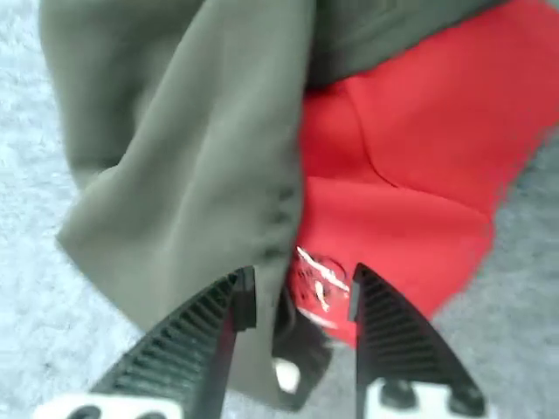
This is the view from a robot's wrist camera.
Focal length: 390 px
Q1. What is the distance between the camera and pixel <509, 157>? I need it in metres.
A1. 0.171 metres.

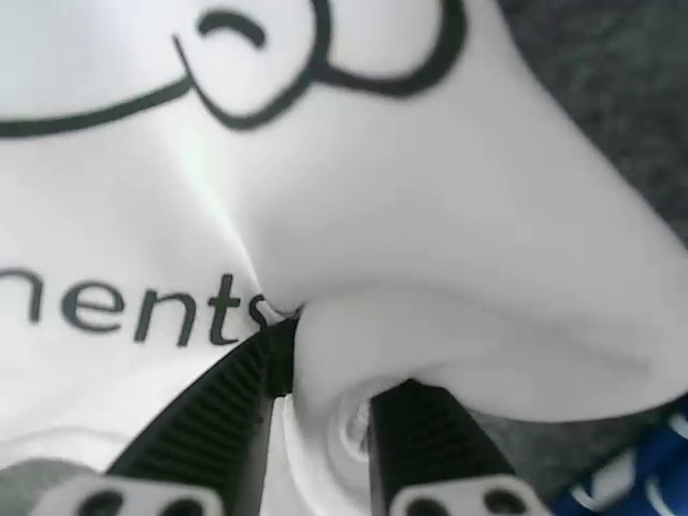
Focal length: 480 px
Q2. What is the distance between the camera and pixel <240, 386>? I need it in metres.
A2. 0.115 metres.

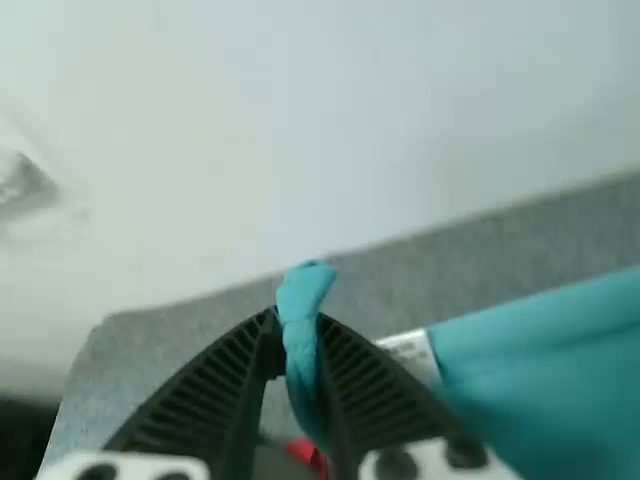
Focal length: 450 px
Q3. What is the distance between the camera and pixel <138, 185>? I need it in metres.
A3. 0.482 metres.

